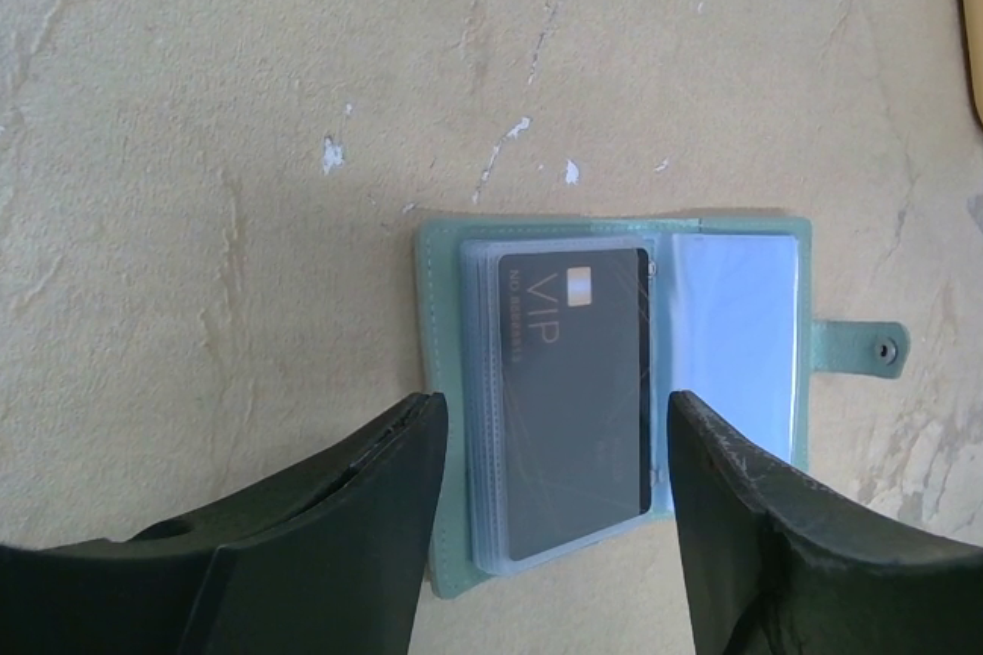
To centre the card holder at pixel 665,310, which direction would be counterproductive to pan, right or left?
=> Left.
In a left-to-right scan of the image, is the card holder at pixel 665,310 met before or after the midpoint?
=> After.
